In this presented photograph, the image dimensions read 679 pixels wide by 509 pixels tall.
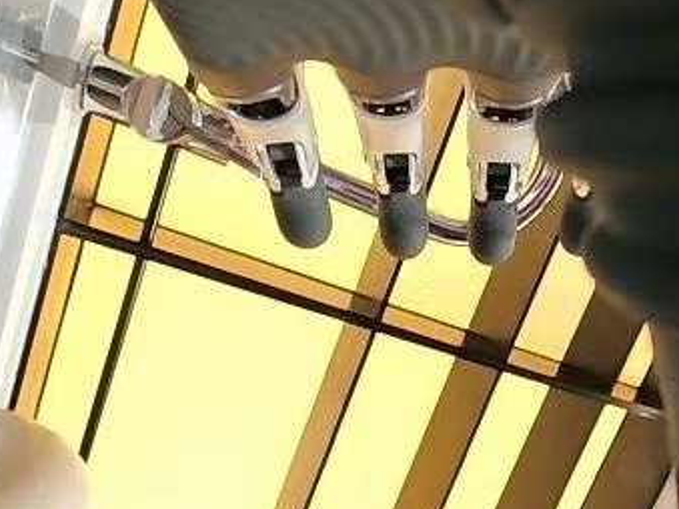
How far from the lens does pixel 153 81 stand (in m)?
0.53

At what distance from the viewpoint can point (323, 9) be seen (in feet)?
0.28

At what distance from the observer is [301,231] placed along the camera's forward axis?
0.19 m

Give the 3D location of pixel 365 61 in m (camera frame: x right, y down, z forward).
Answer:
(0.004, -0.027, 0.097)

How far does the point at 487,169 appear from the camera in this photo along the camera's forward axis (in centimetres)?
16.7

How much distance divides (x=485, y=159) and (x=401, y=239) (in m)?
0.05

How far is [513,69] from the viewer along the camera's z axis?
0.325 ft

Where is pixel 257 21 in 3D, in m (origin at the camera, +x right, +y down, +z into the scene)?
(-0.010, -0.030, 0.094)

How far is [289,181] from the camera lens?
16.9 cm

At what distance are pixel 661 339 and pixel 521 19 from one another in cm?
3.5

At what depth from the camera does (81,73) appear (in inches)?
21.26

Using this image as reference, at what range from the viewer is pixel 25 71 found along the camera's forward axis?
55.3cm

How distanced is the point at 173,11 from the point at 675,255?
0.247 feet

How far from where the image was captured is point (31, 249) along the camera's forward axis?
0.67 metres

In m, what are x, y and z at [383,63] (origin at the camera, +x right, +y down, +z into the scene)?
(0.007, -0.027, 0.097)
